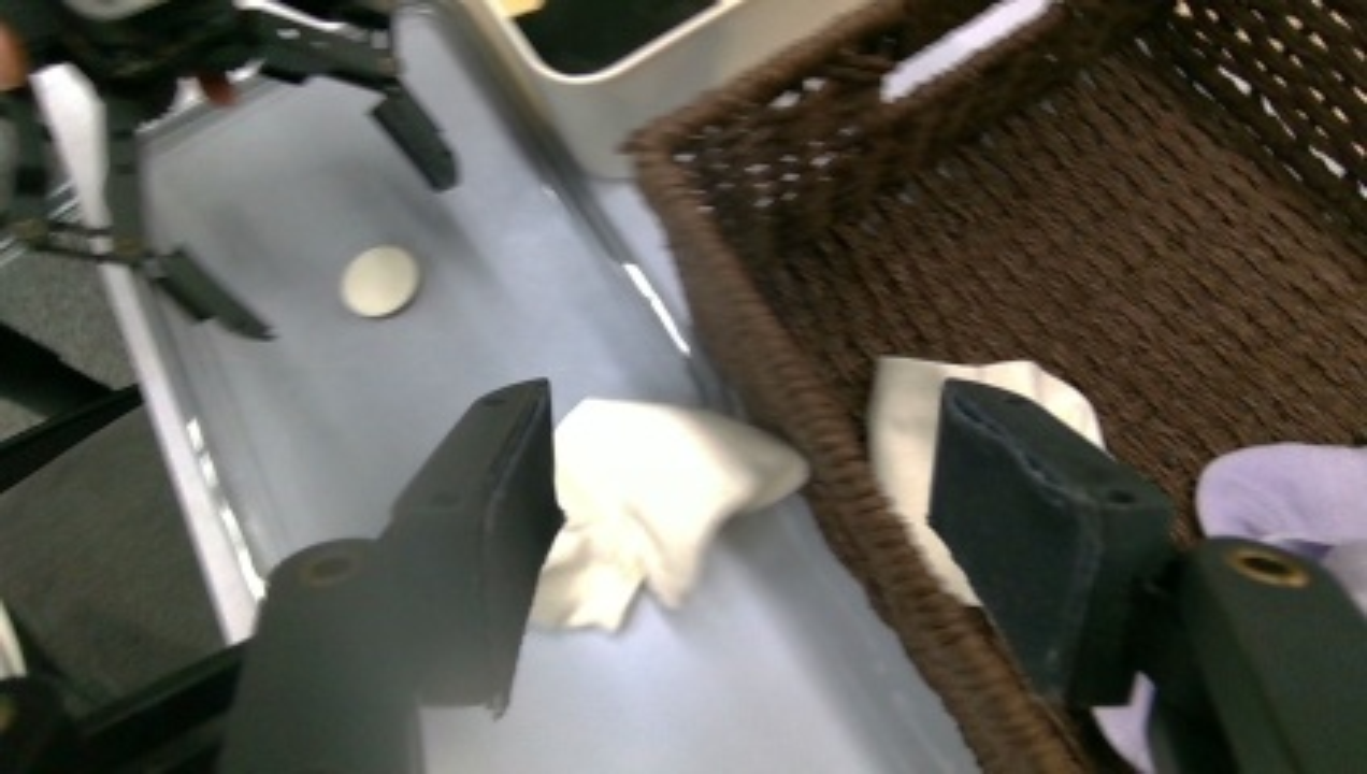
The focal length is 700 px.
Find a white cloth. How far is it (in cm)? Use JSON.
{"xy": [665, 469], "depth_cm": 25.9}
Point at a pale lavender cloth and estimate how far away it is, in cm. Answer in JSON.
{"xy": [1278, 491], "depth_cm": 25.3}
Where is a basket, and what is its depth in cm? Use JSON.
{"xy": [1084, 214], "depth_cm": 29.8}
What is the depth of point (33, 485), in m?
0.425
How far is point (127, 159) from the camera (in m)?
0.219
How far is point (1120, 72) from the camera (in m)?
0.315
